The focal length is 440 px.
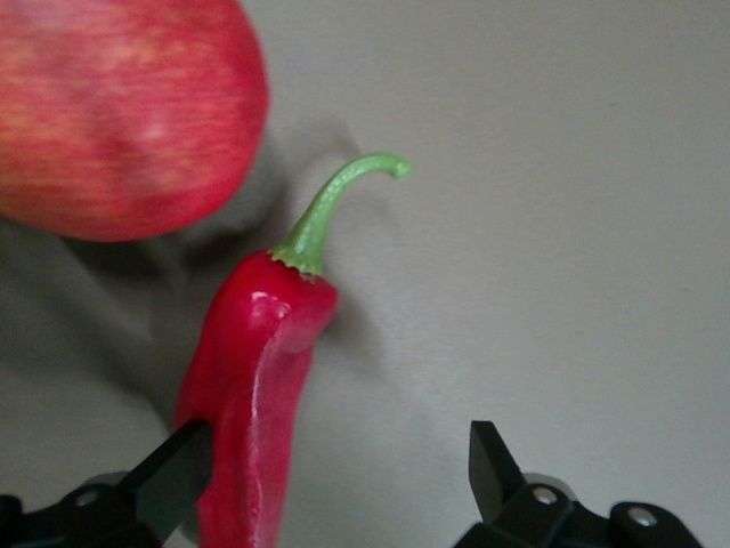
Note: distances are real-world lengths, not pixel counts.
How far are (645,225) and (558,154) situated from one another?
0.07 m

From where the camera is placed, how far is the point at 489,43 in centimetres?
17.5

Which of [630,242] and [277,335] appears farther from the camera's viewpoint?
[630,242]

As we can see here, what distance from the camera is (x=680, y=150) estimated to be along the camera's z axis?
21.8 cm

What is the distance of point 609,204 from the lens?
212 millimetres

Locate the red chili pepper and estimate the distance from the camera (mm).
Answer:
[257, 377], 130 mm

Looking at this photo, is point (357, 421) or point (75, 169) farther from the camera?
point (357, 421)

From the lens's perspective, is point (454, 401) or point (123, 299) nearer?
point (123, 299)

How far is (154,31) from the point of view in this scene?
0.280 feet

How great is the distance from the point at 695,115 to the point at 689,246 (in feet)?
0.22

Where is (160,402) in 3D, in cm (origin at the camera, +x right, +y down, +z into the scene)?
(-7.9, 4.7, 16.6)

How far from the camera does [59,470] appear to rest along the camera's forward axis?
160 mm

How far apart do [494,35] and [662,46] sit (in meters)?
0.09

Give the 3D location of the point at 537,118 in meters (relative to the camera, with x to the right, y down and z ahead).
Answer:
(0.073, -0.069, 0.189)

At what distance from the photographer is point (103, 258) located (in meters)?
0.15

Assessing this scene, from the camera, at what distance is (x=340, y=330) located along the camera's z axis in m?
0.18

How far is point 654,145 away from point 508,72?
8.9 centimetres

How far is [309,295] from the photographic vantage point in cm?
13.6
